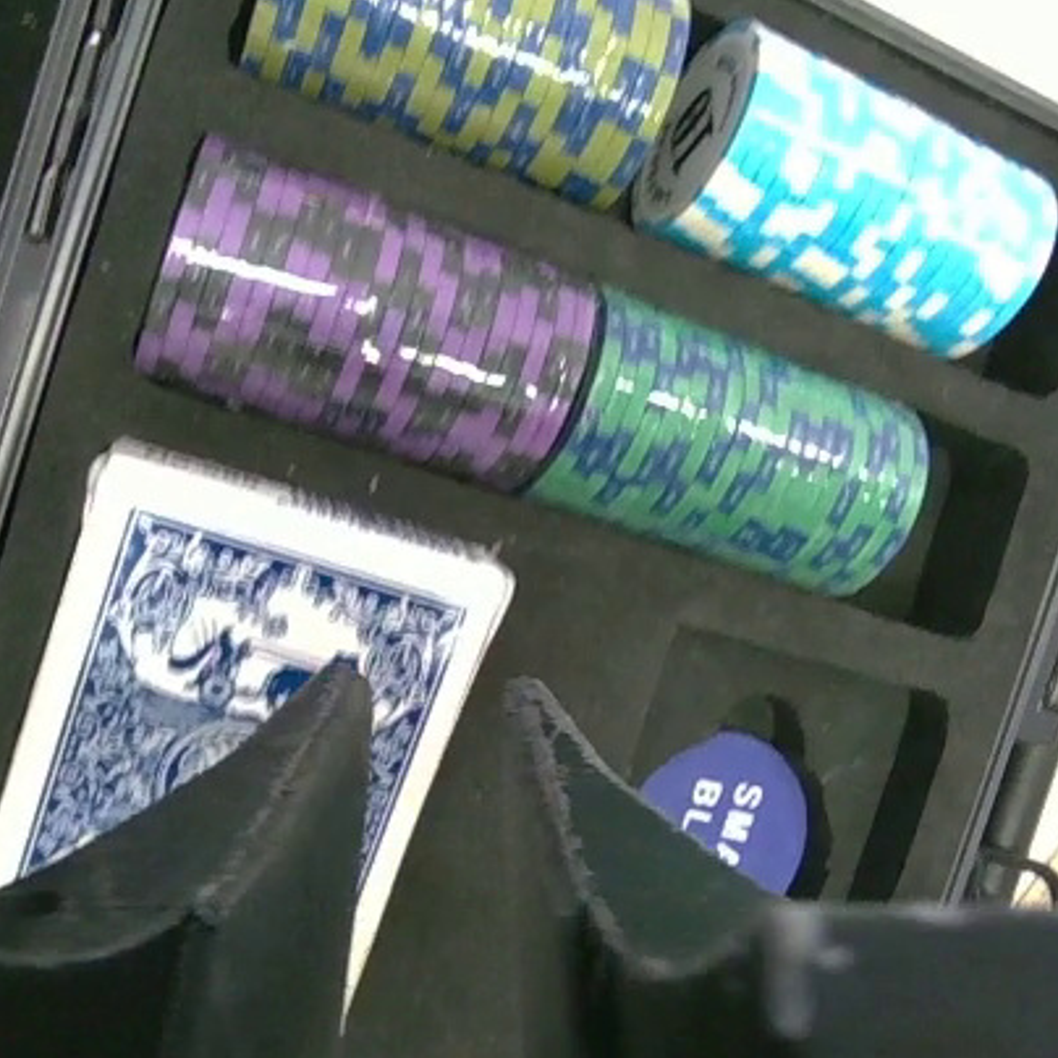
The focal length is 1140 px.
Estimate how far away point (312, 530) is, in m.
0.180
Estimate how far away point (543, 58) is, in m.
0.177
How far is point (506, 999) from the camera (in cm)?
21.3
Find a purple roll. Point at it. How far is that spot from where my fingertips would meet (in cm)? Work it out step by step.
Where the fingertips would meet: at (430, 698), depth: about 14.9 cm
Purple roll: at (341, 318), depth: about 17.2 cm
Forward = object depth - fingertip depth = 17.2 - 14.9 = 2.3 cm
Right of the fingertips: about -1.4 cm
Down from the fingertips: about -5.5 cm
Distance = sqrt(forward^2 + right^2 + down^2) = sqrt(2.3^2 + (-1.4)^2 + (-5.5)^2) = 6.1 cm
